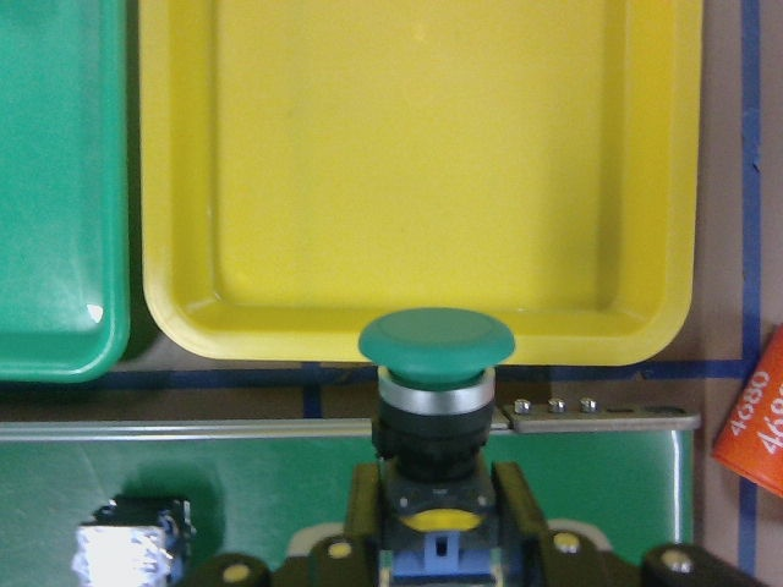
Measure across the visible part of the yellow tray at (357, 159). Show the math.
True span ~ 26.2 cm
Edge pixels: (143, 182), (695, 182)
Span in pixels = 695 - 143 = 552 px
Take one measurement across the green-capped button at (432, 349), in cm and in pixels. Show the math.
True span ~ 3.8 cm
Edge pixels: (360, 349), (513, 349)
Span in pixels = 513 - 360 = 153 px
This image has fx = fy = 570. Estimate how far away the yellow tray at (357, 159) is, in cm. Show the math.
Distance = focal length * true span / span in pixels = 570 * 26.2 / 552 = 27.1 cm
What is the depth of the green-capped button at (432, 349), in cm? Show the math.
Distance = focal length * true span / span in pixels = 570 * 3.8 / 153 = 14.2 cm
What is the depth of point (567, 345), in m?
0.275
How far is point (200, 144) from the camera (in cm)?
28.9
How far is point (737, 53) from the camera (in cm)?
29.4
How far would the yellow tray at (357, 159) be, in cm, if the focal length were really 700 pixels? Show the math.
Distance = focal length * true span / span in pixels = 700 * 26.2 / 552 = 33.2 cm
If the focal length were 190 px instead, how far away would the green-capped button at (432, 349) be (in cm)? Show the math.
Distance = focal length * true span / span in pixels = 190 * 3.8 / 153 = 4.7 cm
